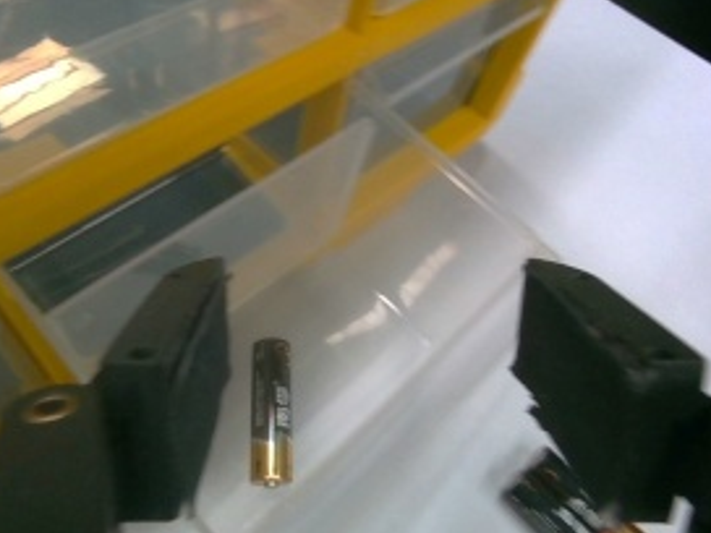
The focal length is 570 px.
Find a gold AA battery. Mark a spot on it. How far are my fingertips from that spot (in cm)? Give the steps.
Where the fingertips would meet: pixel (364, 304), depth ≈ 11.4 cm
Gold AA battery: pixel (273, 395), depth ≈ 20.0 cm
Ahead = object depth - fingertip depth = 20.0 - 11.4 = 8.6 cm
Right of the fingertips ≈ -2.5 cm
Down from the fingertips ≈ 3.8 cm
Straight-line distance = sqrt(ahead^2 + right^2 + down^2) = sqrt(8.6^2 + (-2.5)^2 + 3.8^2) = 9.7 cm
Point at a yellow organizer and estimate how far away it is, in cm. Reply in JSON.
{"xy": [267, 24], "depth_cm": 15.1}
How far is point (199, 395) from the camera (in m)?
0.084
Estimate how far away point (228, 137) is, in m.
0.157
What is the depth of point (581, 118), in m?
0.351
